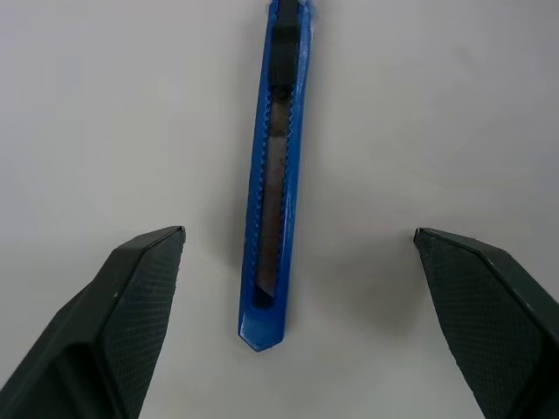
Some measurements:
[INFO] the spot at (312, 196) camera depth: 5.0 in
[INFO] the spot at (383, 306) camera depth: 4.6 in
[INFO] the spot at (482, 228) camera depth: 4.5 in
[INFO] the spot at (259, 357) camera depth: 4.8 in
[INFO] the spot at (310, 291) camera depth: 4.8 in
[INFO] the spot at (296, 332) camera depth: 4.8 in
